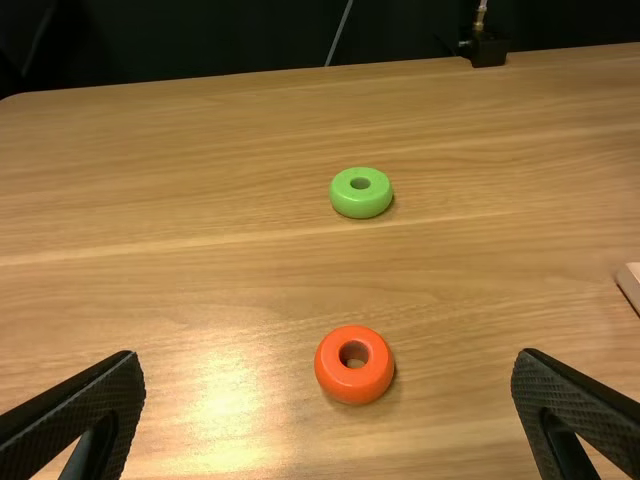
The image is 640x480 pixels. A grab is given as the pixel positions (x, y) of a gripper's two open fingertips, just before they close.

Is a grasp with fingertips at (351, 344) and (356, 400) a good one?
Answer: No

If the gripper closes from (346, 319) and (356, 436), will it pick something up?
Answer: Yes

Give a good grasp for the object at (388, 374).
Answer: [[296, 369], [411, 373]]

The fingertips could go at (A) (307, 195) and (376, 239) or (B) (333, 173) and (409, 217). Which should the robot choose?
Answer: B

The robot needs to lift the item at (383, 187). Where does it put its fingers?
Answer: [[317, 198], [404, 199]]

